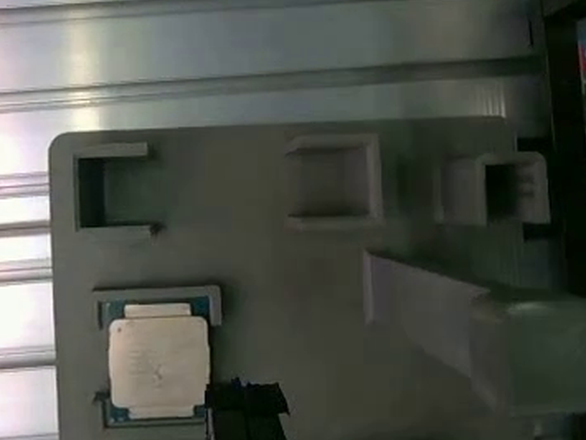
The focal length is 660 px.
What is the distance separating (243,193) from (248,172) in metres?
0.010

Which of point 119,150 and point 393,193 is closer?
point 119,150

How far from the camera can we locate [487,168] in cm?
29.0

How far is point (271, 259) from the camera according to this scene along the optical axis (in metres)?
0.302

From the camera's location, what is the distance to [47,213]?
0.953 feet

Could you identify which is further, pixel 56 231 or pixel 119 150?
pixel 56 231

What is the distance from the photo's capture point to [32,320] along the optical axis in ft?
0.957

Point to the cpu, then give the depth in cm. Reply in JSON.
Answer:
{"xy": [159, 365], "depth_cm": 28.2}

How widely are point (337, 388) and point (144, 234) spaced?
11.9 cm

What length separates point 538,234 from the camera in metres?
0.328

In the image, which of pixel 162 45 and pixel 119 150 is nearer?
pixel 119 150

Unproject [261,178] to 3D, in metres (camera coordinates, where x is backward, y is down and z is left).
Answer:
(-0.299, -0.019, 0.015)

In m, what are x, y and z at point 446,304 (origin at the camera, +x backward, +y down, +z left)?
(-0.218, 0.026, -0.048)

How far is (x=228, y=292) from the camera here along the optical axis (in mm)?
300

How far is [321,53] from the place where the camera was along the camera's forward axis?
308 millimetres

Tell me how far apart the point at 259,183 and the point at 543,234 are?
13.8cm

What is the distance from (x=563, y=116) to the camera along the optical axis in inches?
12.17

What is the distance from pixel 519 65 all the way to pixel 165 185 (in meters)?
0.179
